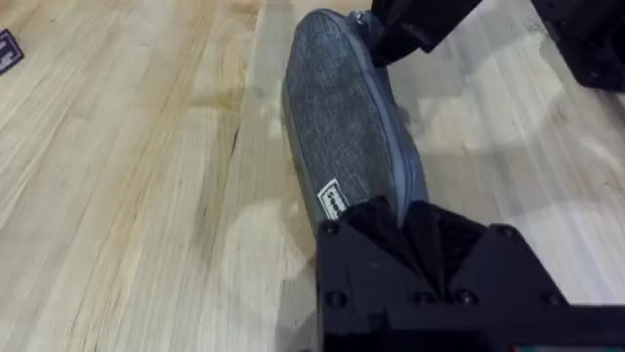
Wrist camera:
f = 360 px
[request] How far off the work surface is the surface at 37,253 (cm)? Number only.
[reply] 0.0
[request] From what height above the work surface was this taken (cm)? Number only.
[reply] 24.0
